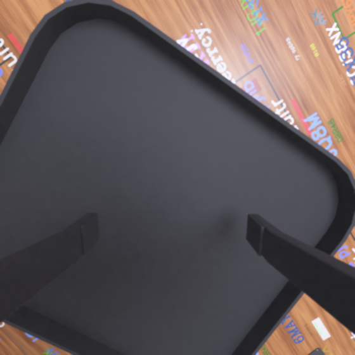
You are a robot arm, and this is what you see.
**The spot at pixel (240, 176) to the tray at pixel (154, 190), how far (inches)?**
About 2.9 in.

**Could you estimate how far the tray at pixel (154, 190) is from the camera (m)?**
About 0.166 m.

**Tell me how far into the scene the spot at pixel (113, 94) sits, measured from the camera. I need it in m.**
About 0.153 m.

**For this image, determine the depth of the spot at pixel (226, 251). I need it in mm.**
About 178 mm.

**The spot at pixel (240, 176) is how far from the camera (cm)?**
About 16.7 cm.

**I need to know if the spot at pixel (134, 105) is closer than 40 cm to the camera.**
Yep.

